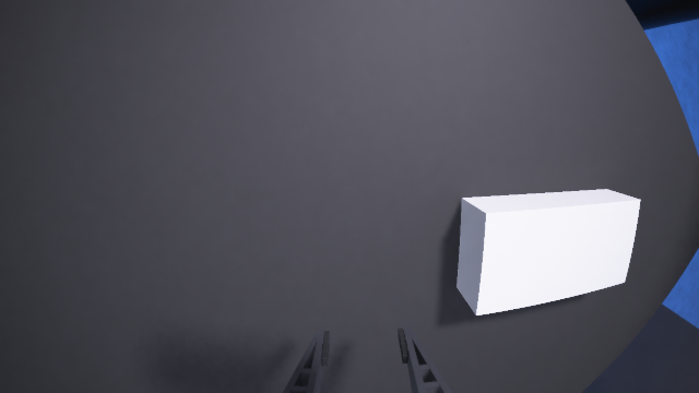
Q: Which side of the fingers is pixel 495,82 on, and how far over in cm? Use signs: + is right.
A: 6.6
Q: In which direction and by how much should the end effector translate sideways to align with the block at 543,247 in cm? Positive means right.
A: 8.4
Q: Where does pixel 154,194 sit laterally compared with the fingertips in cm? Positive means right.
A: -10.9
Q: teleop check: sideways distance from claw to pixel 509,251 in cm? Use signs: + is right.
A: 6.5
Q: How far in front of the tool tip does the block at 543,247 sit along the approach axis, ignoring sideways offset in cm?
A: 2.8
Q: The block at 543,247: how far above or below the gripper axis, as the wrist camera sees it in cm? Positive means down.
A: -2.1
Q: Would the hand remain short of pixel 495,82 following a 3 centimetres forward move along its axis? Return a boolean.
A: True
